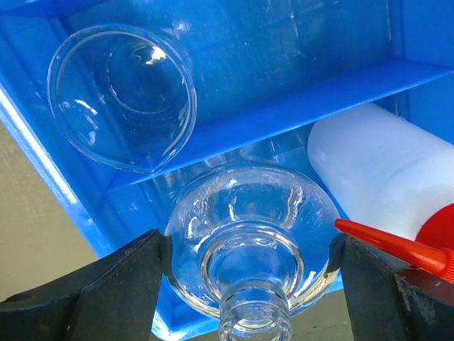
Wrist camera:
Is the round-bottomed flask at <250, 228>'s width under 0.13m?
yes
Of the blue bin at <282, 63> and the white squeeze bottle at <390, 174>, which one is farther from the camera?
It's the blue bin.
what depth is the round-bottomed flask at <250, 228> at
Looks like 11.8cm.
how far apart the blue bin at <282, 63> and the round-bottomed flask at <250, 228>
I'd say 12.3cm.
